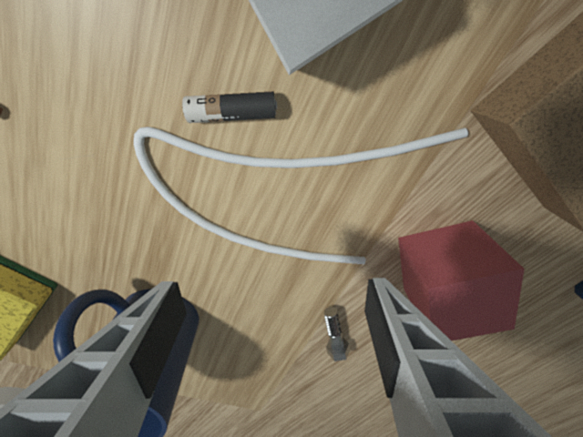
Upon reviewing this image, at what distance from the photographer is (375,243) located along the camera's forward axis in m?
0.226

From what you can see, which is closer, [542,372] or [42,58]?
[42,58]

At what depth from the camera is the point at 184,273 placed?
0.237 metres

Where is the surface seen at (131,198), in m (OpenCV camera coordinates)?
(-0.109, -0.014, 0.202)

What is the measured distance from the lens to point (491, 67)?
0.546 ft

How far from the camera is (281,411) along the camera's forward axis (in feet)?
1.137

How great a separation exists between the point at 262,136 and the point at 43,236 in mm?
178

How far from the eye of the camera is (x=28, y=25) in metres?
0.151

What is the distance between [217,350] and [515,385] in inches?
12.97

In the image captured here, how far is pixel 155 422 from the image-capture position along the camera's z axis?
0.211 metres

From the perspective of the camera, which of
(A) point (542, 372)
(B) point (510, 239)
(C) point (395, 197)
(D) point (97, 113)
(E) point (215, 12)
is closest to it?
(E) point (215, 12)

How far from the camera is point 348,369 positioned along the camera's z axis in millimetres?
307

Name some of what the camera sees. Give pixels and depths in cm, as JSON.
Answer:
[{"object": "bolt", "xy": [336, 344], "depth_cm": 26.2}, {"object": "block", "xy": [461, 279], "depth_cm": 17.6}, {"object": "battery", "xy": [230, 106], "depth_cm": 16.0}]

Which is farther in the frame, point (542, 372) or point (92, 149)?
point (542, 372)

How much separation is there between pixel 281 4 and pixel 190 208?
0.140 m

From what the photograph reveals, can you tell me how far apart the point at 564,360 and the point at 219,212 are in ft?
1.252

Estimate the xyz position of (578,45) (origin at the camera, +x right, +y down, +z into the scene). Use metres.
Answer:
(0.138, -0.083, 0.142)

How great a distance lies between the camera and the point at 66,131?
0.585 feet
